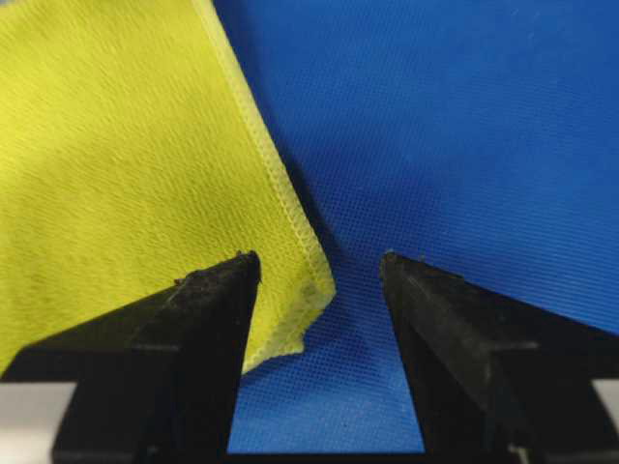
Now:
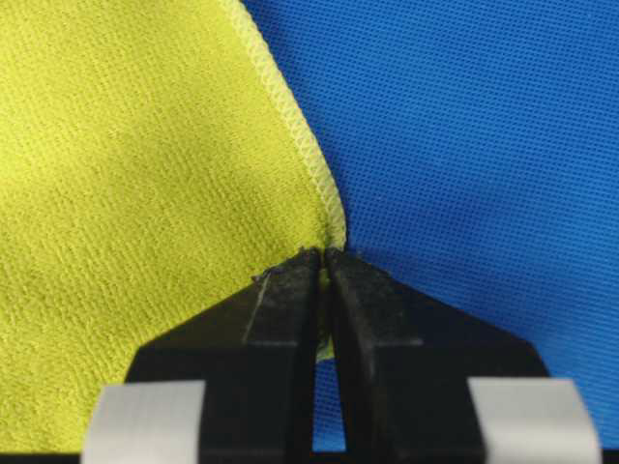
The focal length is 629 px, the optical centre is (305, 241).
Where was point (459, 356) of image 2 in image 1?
on the gripper
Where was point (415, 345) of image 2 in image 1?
on the gripper
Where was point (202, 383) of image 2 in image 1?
on the gripper
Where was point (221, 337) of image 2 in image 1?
on the gripper
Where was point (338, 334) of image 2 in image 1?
on the gripper
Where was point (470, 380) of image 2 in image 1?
on the gripper
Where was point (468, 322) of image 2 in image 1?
on the gripper
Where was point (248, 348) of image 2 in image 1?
on the gripper
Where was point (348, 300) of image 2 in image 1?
on the gripper
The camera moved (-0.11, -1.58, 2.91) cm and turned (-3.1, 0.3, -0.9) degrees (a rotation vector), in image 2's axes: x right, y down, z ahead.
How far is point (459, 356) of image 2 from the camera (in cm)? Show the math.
In image 1: it moves with the camera, so can't triangulate
Estimated depth ≈ 8.4 cm
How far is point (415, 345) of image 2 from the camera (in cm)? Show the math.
In image 1: it moves with the camera, so can't triangulate
Estimated depth ≈ 8.8 cm
